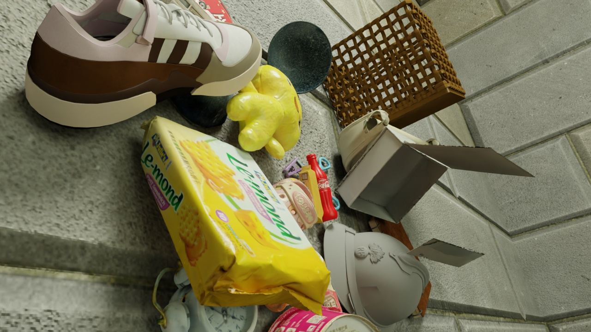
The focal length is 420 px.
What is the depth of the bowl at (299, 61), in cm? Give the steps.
Opposite edges: (277, 30), (326, 78)
Physical size ~ 13.3 cm
Size in pixels = sqrt((326 - 277)**2 + (78 - 30)**2) = 69 px
Depth = focal length * physical size / size in pixels = 420 * 13.3 / 69 = 81.0 cm
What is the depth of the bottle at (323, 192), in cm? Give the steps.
Opposite edges: (315, 153), (331, 219)
Physical size ~ 11.8 cm
Size in pixels = sqrt((331 - 315)**2 + (219 - 153)**2) = 68 px
Depth = focal length * physical size / size in pixels = 420 * 11.8 / 68 = 72.9 cm
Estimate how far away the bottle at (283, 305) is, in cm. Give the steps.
Opposite edges: (322, 257), (270, 310)
Physical size ~ 9.8 cm
Size in pixels = sqrt((322 - 270)**2 + (310 - 257)**2) = 74 px
Depth = focal length * physical size / size in pixels = 420 * 9.8 / 74 = 55.6 cm
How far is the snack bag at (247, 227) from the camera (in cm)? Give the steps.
Opposite edges: (152, 117), (279, 303)
Physical size ~ 24.1 cm
Size in pixels = sqrt((279 - 152)**2 + (303 - 117)**2) = 225 px
Depth = focal length * physical size / size in pixels = 420 * 24.1 / 225 = 45.0 cm
